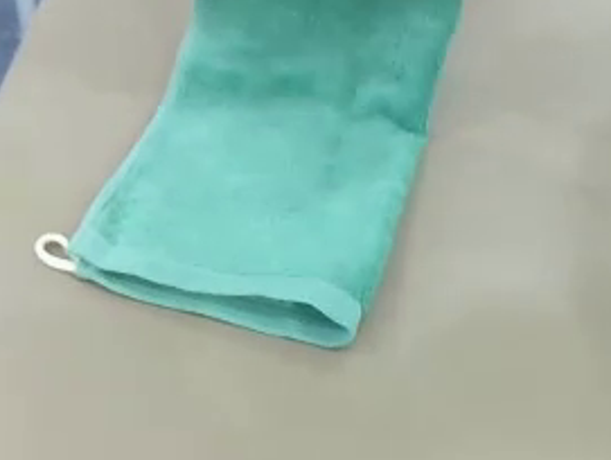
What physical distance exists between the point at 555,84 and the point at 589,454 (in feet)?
1.009

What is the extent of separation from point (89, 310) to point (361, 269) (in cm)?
15.1

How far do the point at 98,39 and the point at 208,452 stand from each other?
0.358 meters

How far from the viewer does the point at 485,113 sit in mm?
560

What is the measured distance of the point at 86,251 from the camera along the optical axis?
0.454m

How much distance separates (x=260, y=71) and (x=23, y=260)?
19.4 centimetres

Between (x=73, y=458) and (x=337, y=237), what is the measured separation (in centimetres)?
19.5

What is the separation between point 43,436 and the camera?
37.7 centimetres

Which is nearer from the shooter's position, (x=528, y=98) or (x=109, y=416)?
(x=109, y=416)

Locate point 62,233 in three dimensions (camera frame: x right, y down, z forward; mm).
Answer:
(-144, 1, 470)

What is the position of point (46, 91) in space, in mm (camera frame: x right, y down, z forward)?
(-184, -101, 559)

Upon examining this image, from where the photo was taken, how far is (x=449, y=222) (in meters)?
0.486

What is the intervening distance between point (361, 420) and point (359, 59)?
24.0cm

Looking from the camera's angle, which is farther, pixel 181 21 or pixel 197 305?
pixel 181 21

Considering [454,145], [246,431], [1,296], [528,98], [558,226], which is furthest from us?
[528,98]

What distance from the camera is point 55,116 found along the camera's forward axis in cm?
54.0

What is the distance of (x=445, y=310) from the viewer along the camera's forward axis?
0.442m

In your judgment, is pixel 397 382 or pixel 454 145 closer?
pixel 397 382

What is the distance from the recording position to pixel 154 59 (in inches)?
23.11

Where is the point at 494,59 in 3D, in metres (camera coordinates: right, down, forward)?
(0.144, -0.132, 0.606)

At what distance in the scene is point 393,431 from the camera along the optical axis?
38.8 cm

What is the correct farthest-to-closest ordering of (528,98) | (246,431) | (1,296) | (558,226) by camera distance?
(528,98) → (558,226) → (1,296) → (246,431)

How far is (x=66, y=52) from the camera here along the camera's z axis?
59.1 centimetres
